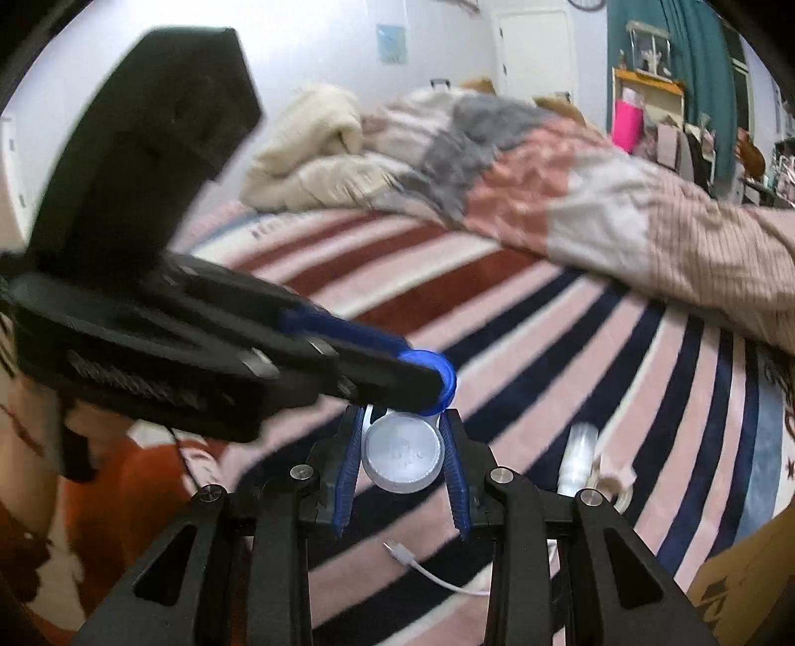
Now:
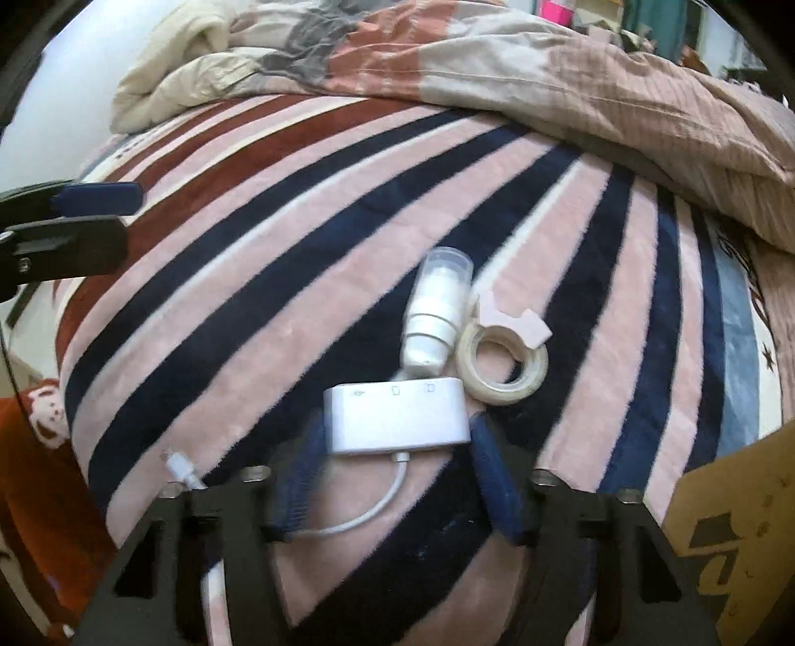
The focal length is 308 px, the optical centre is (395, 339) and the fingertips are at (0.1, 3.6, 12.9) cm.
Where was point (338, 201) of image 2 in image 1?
[508, 370]
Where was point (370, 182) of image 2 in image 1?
[528, 353]
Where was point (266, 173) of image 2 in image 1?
[440, 321]
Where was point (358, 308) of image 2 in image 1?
[529, 459]
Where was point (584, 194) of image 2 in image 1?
[666, 358]
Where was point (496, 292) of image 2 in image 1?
[608, 449]
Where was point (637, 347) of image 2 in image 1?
[685, 480]
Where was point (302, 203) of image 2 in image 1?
[481, 368]
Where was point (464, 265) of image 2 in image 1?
[594, 435]
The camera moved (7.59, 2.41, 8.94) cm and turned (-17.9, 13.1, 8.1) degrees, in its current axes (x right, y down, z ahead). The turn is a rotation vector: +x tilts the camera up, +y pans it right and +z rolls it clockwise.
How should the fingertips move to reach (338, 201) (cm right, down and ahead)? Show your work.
Match in image 1: (508, 370)
Lens distortion: too large to triangulate
Depth by eye ≈ 19.1 cm
Right of the camera ≈ -3.9 cm
Down from the camera ≈ -9.4 cm
Offset = (right, down, depth) - fingertips = (-3.9, -9.4, 19.1) - (0.1, 3.6, 12.9) = (-4.0, -13.0, 6.2) cm
Is that point where the fingertips would close? no
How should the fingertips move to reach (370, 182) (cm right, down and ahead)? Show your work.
Match in image 1: (528, 353)
Lens distortion: too large to triangulate
Depth by eye ≈ 20.3 cm
Right of the camera ≈ -1.9 cm
Down from the camera ≈ -11.4 cm
Offset = (right, down, depth) - fingertips = (-1.9, -11.4, 20.3) - (0.1, 3.6, 12.9) = (-2.0, -15.0, 7.4) cm
Is that point where the fingertips would close? no
